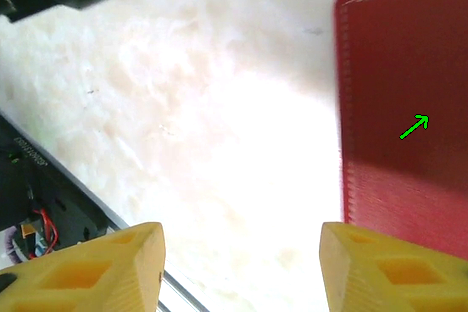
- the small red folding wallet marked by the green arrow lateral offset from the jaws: 62 mm right
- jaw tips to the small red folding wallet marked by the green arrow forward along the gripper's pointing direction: 31 mm
